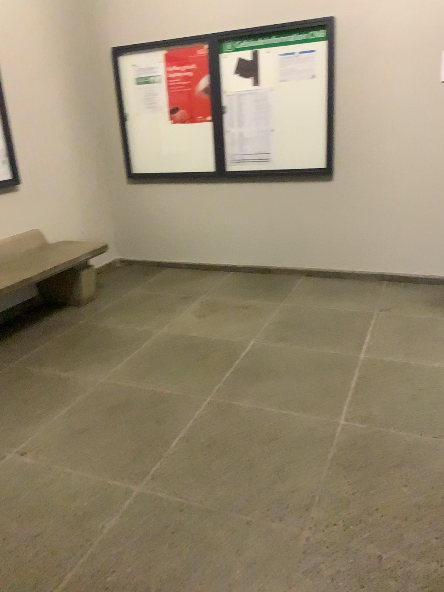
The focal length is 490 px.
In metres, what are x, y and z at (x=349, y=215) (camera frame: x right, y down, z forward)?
(1.05, -0.61, 4.04)

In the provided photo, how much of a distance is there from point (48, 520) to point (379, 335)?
2.18 metres

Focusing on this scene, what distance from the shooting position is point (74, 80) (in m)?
4.33

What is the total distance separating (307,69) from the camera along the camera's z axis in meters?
3.80

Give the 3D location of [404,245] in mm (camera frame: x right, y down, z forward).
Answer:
(1472, -356, 3941)

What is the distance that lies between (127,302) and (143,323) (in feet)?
1.59

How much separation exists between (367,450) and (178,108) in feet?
10.9

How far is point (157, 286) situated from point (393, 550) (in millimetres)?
3038

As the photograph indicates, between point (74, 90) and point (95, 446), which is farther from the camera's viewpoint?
point (74, 90)

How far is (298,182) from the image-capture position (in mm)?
4129

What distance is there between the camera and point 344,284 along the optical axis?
405 cm

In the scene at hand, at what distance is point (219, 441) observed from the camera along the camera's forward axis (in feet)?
7.25

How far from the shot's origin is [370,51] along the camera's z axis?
3.60m

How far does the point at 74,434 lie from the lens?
91.5 inches

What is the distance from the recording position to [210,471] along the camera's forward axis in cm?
203

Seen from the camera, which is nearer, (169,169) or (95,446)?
(95,446)

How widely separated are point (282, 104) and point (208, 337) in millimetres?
2029

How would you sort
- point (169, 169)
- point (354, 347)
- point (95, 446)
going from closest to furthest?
point (95, 446) < point (354, 347) < point (169, 169)

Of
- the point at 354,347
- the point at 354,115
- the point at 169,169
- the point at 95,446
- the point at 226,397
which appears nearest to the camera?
the point at 95,446

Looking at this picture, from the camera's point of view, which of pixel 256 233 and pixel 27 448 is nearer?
pixel 27 448

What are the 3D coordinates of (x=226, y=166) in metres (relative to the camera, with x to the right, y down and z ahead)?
(0.05, -1.08, 4.31)

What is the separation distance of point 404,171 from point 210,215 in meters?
1.70

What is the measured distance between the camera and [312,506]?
1809 mm
